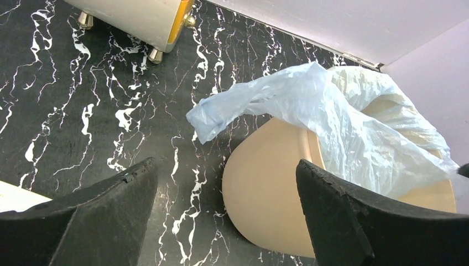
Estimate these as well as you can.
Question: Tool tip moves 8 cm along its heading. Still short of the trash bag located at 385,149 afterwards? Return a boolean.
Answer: False

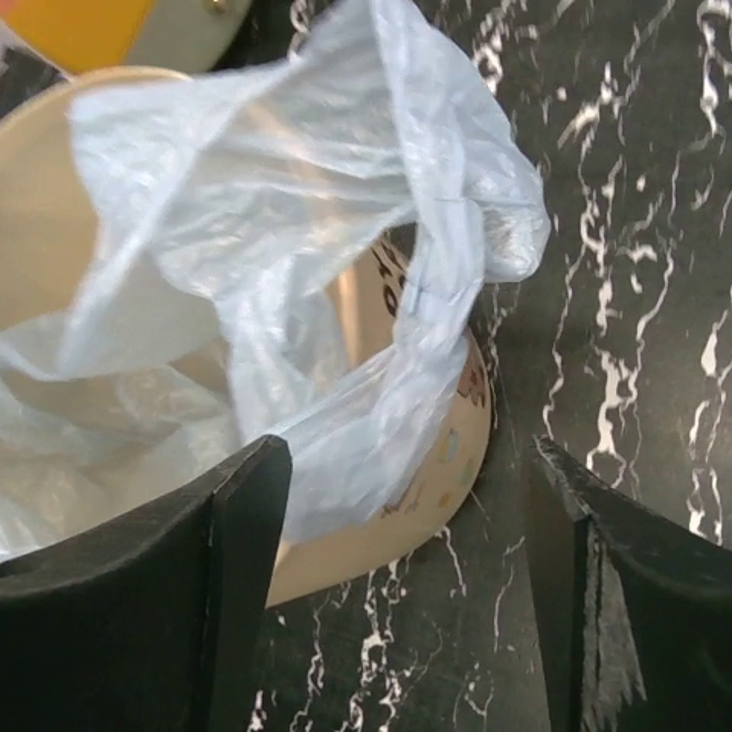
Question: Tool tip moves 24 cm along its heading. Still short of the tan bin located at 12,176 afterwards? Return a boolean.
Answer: False

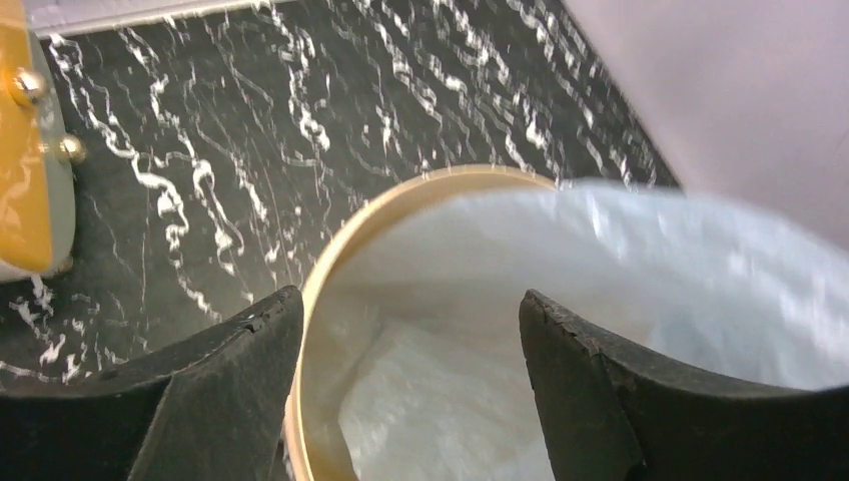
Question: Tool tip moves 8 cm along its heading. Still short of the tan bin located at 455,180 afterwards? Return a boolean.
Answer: True

